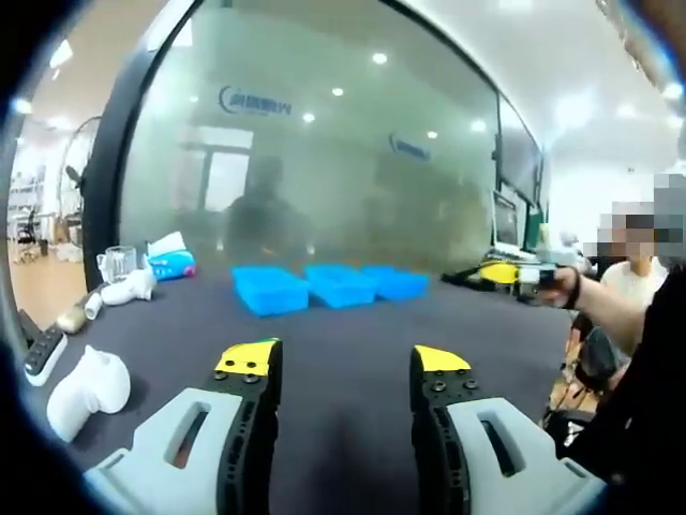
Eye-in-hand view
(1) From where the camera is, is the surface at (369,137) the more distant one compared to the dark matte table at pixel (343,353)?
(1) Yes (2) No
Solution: (1) Yes
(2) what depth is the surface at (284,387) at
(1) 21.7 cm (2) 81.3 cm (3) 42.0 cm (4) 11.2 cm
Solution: (1) 21.7 cm
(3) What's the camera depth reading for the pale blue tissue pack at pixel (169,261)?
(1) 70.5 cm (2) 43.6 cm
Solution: (2) 43.6 cm
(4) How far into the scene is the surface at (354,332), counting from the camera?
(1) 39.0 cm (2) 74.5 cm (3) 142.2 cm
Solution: (1) 39.0 cm
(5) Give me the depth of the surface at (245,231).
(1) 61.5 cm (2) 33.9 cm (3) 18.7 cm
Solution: (1) 61.5 cm
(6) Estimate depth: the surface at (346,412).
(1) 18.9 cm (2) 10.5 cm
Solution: (1) 18.9 cm
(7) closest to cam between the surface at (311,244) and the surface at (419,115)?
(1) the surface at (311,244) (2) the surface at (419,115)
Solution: (1) the surface at (311,244)
